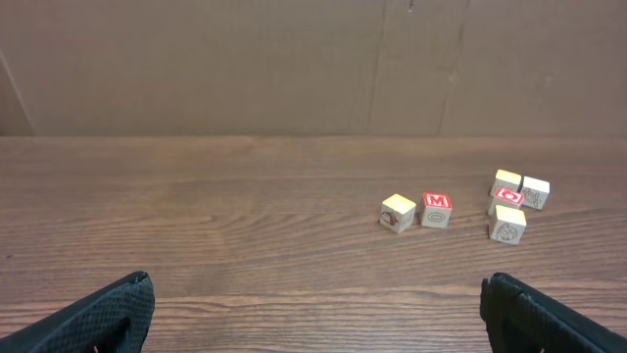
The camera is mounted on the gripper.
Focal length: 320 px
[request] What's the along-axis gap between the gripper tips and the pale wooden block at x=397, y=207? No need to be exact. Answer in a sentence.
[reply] Measured along the approach axis, the fingertips are short of the pale wooden block at x=397, y=207 by 25 centimeters.
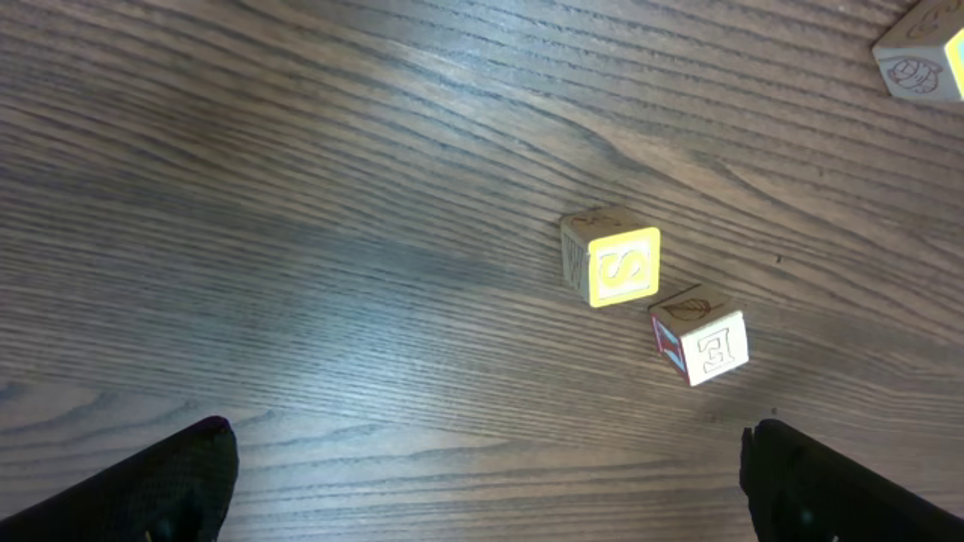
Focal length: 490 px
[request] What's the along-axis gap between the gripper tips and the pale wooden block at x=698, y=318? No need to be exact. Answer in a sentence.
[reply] Measured along the approach axis, the fingertips are short of the pale wooden block at x=698, y=318 by 12 centimeters.
